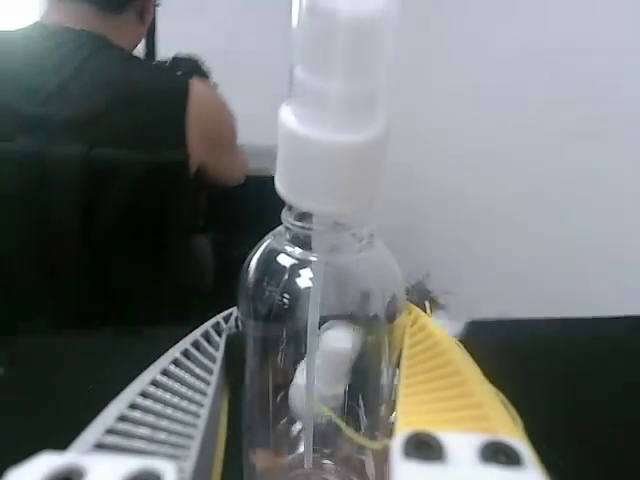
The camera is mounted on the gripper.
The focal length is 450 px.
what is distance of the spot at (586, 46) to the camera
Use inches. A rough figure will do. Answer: About 34 inches from the camera.
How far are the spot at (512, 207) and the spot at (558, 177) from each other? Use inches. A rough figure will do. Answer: It comes to 5 inches.
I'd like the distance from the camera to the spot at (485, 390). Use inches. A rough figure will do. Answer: That's 4 inches.
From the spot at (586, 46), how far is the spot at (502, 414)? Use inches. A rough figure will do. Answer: Straight line: 40 inches.
